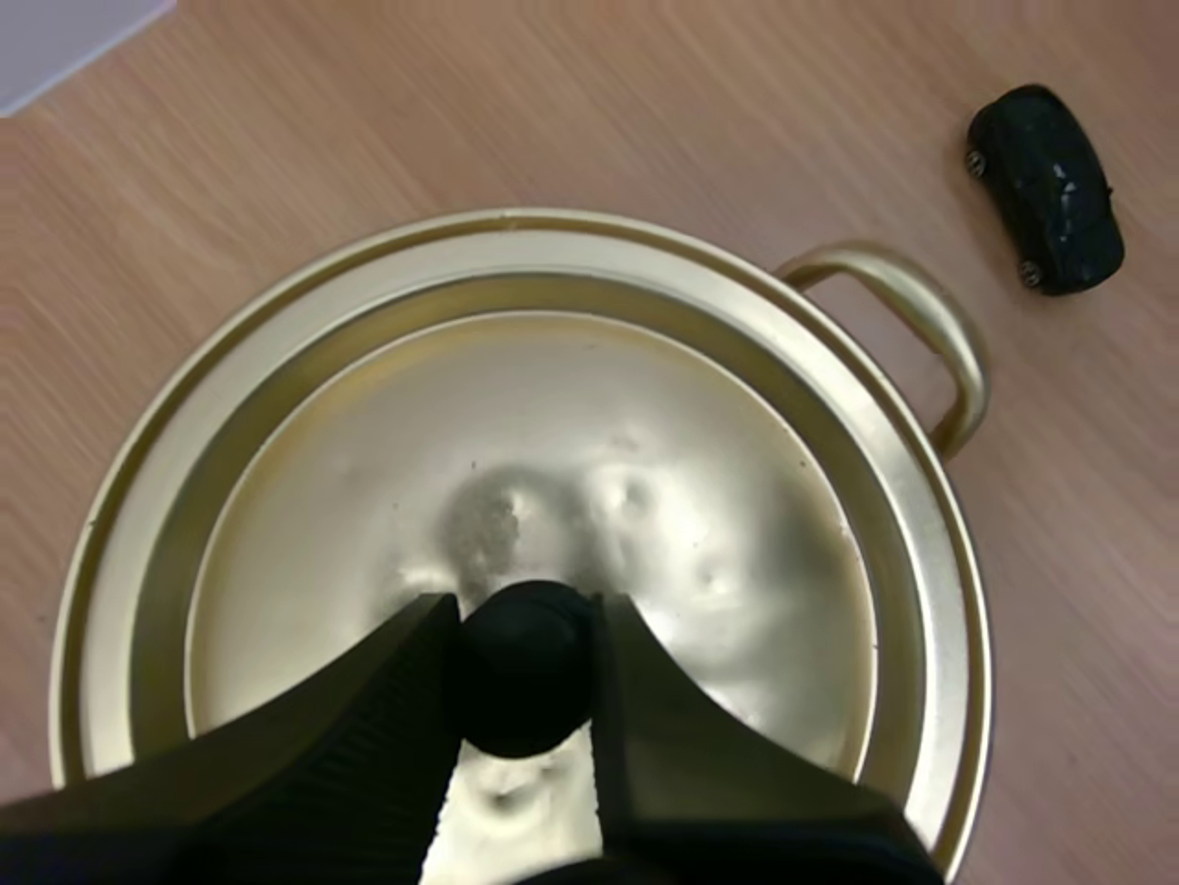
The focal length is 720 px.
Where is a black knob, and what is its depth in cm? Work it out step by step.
Location: (525, 673)
Opposite edges: (522, 583), (522, 758)
Size in the image = 758 - 583 = 175 px
True size ≈ 2.8 cm
Depth = focal length · true size / size in the image = 720 · 2.8 / 175 = 11.5 cm
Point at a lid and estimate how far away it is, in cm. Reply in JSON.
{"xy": [555, 445], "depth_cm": 14.9}
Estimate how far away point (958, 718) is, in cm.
13.4
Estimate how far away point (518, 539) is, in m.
0.148
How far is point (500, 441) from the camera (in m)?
0.149
